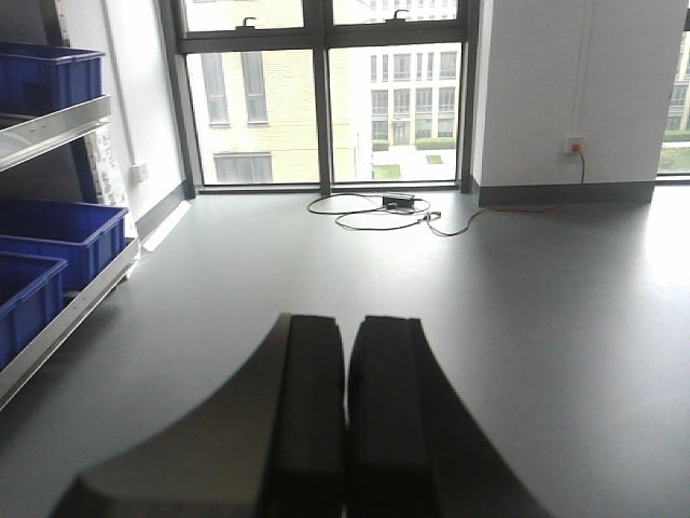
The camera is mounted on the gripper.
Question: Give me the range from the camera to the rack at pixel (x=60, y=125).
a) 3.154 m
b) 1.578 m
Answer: b) 1.578 m

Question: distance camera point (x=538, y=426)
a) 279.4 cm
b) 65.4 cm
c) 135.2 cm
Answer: c) 135.2 cm

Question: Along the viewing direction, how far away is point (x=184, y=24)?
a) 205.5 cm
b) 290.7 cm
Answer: b) 290.7 cm

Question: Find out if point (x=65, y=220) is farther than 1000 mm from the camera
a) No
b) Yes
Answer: b) Yes

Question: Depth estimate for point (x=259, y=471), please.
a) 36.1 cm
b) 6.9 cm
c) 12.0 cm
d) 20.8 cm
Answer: b) 6.9 cm

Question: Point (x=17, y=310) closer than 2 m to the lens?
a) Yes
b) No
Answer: a) Yes

